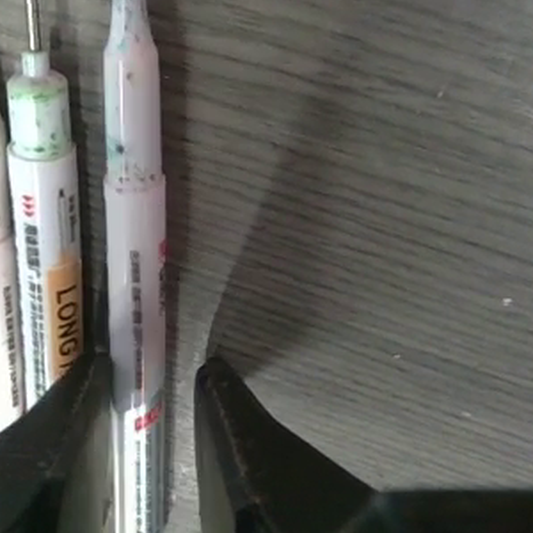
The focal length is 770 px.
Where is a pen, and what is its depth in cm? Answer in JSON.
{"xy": [43, 160], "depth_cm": 12.1}
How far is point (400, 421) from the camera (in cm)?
14.5
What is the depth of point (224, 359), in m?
0.144
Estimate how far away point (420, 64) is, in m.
0.107
